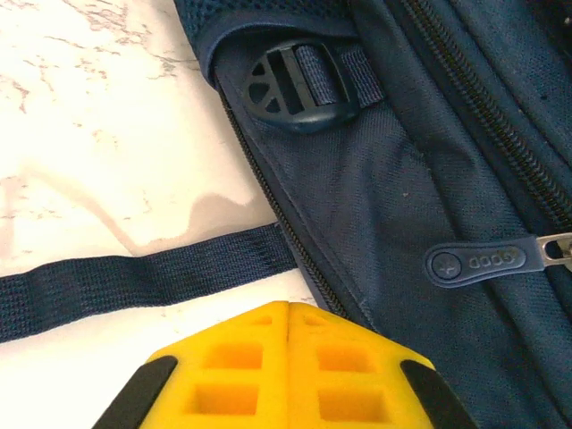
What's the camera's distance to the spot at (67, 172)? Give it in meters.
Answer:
0.148 meters
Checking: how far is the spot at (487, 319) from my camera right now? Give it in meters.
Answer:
0.134 meters
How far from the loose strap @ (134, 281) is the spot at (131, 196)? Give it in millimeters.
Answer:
38 millimeters
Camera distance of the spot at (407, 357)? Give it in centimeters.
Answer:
6.5 centimeters
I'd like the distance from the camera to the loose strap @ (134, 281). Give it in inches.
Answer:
5.7 inches
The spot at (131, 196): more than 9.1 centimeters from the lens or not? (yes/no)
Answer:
yes
